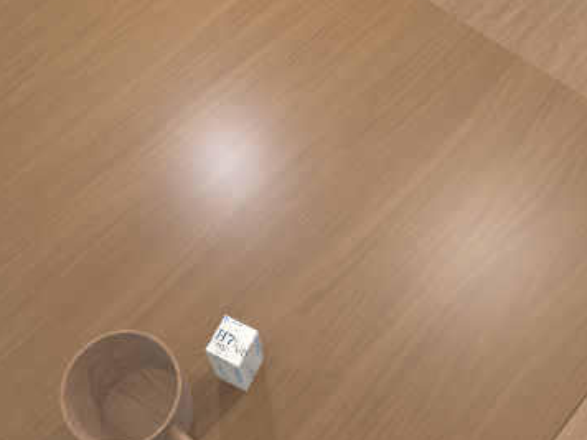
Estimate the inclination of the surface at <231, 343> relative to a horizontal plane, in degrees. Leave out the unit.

0

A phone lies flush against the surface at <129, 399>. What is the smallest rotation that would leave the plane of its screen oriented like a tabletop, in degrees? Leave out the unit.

0

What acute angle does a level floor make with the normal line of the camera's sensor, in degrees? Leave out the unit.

63

